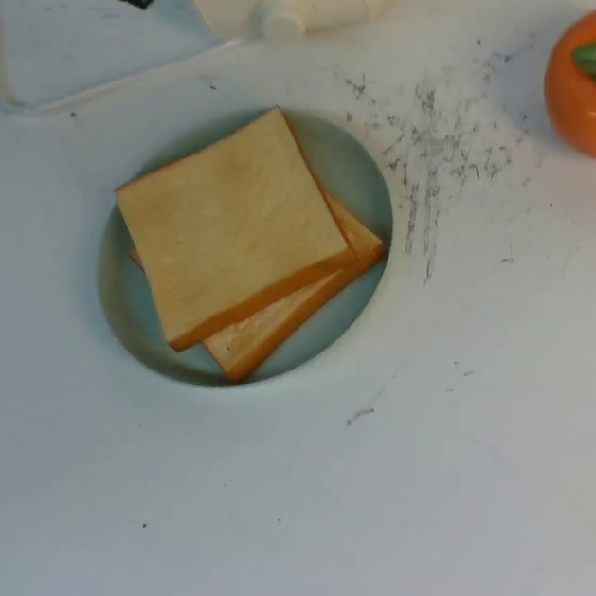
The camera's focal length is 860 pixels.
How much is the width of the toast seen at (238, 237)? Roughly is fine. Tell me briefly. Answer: Edge to edge, the toast seen at (238, 237) spans 11 cm.
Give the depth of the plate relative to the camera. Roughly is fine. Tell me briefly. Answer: The plate sits 54 cm from the camera.
